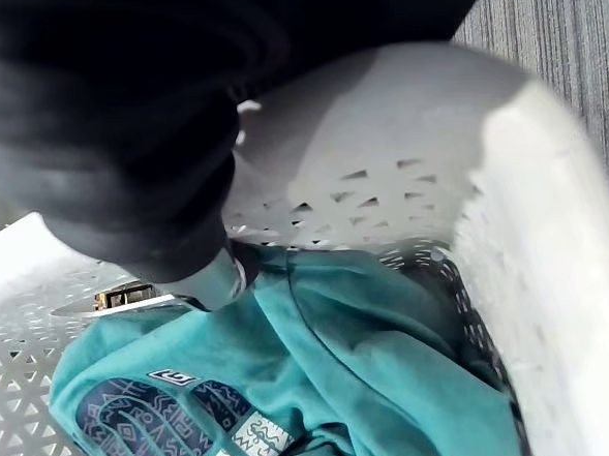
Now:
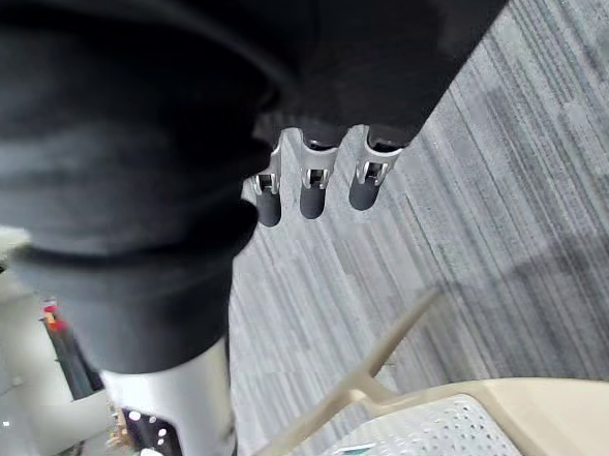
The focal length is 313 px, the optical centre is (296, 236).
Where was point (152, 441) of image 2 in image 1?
on the gripper
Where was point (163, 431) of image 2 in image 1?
moved
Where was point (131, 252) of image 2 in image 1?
on the gripper
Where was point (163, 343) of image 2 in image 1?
on the gripper
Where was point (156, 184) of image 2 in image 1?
on the gripper
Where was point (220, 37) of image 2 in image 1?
on the gripper
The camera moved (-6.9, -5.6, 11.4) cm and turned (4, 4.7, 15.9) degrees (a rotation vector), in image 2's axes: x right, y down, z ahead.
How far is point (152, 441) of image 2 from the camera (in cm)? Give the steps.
Same point in image 1: it moves with the camera, so can't triangulate
Estimated depth ≈ 6.7 cm
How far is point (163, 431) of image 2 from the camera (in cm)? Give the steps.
Same point in image 1: it moved, so can't triangulate
Estimated depth ≈ 6.7 cm
